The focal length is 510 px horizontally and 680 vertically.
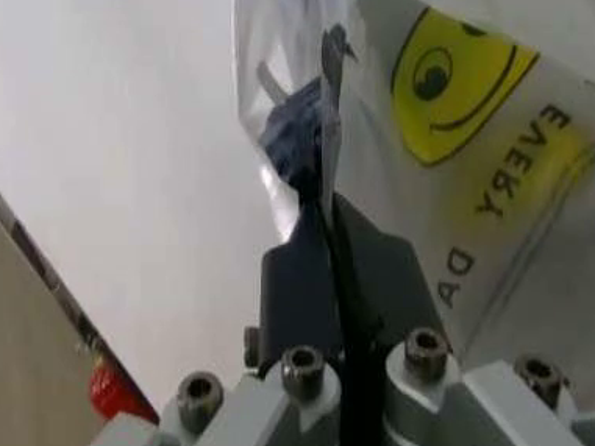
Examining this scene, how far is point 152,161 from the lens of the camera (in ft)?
1.992

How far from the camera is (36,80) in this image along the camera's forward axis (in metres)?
0.652

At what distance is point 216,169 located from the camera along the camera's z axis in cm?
55.6

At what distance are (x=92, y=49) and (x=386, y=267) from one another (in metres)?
0.546

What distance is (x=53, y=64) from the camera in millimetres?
621

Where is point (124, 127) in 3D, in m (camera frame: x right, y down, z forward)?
(-0.212, -0.088, 0.607)

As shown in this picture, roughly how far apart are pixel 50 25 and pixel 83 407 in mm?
1857

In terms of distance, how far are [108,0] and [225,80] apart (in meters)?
0.152

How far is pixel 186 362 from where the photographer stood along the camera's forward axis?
2.562 ft

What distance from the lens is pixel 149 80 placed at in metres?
0.549

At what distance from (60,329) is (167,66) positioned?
6.386ft

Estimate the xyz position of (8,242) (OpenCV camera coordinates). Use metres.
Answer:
(-1.256, 0.063, 2.131)

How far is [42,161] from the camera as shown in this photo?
2.425 ft

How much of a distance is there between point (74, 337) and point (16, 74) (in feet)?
5.677

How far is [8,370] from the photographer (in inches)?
79.07

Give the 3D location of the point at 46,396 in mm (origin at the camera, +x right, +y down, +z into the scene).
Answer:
(-1059, 549, 2073)

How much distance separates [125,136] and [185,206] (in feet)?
0.322

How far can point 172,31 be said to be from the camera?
0.502m
